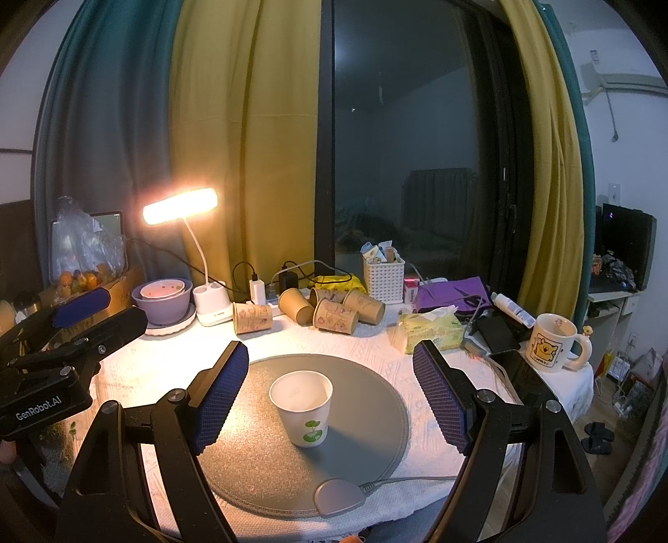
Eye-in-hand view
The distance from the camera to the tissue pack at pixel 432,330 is 450 mm.
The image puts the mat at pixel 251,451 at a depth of 256 mm.
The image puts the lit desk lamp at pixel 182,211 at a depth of 435 mm.
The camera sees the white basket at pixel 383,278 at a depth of 660 mm.
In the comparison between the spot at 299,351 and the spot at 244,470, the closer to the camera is the spot at 244,470.
